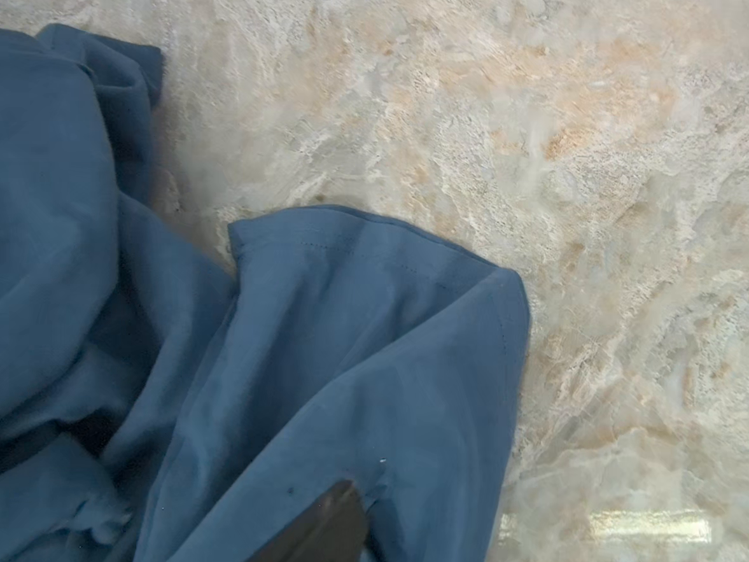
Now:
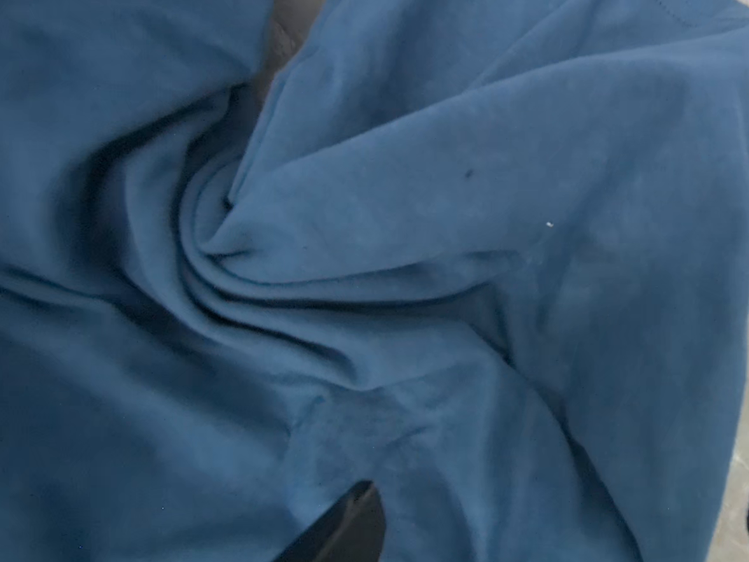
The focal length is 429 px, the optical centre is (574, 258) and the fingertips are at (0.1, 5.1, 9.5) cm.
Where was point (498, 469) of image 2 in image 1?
out of view
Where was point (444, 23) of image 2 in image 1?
[288, 361]
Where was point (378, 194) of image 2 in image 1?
[231, 549]
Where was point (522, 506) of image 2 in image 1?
out of view
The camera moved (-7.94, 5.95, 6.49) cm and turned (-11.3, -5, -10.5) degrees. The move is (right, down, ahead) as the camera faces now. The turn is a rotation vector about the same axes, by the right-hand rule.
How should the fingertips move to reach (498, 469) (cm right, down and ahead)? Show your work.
In image 1: out of view, so can't triangulate
Depth by eye ≈ 15.2 cm
Right of the camera ≈ -2.7 cm
Down from the camera ≈ 7.0 cm
From the fingertips = (right, down, depth) - fingertips = (-2.7, 7.0, 15.2) - (0.1, 5.1, 9.5) = (-2.8, 1.9, 5.7) cm
If I closed now, would that point be between the fingertips? no
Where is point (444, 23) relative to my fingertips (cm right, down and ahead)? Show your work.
In image 1: (288, 361)
Lens distortion: small, but non-square pixels can throw off triangulation
Depth by eye ≈ 15.8 cm
Right of the camera ≈ -4.8 cm
Down from the camera ≈ -8.1 cm
From the fingertips = (right, down, depth) - fingertips = (-4.8, -8.1, 15.8) - (0.1, 5.1, 9.5) = (-4.9, -13.2, 6.3) cm
If I closed now, would that point be between the fingertips? no
